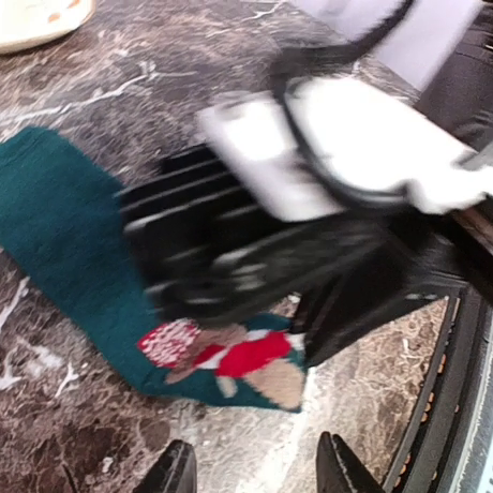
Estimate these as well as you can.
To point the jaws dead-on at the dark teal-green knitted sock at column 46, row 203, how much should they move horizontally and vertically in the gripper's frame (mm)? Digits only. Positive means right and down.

-124, -35

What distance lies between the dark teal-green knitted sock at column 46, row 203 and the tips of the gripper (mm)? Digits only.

186

